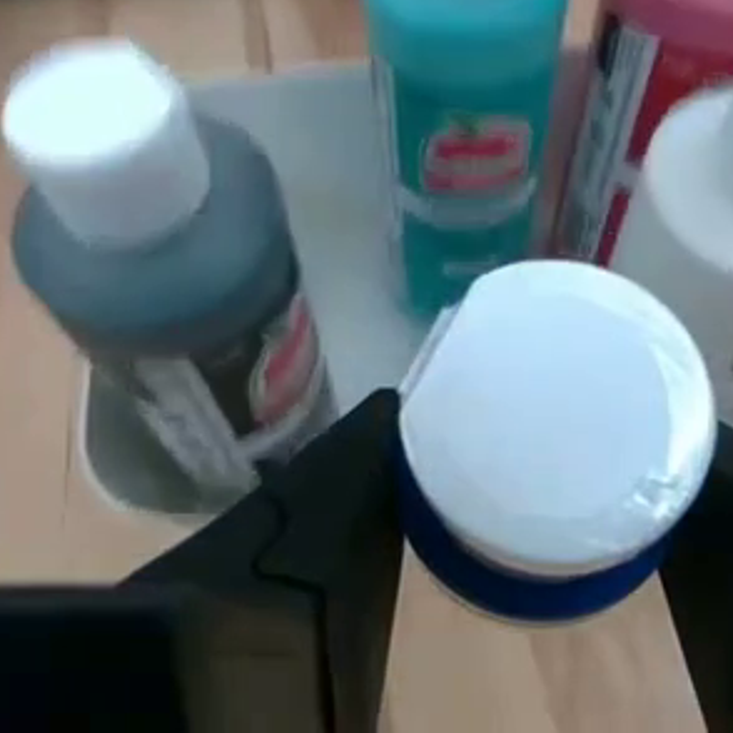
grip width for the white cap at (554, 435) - 2.7 centimeters
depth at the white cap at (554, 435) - 6.8 centimeters
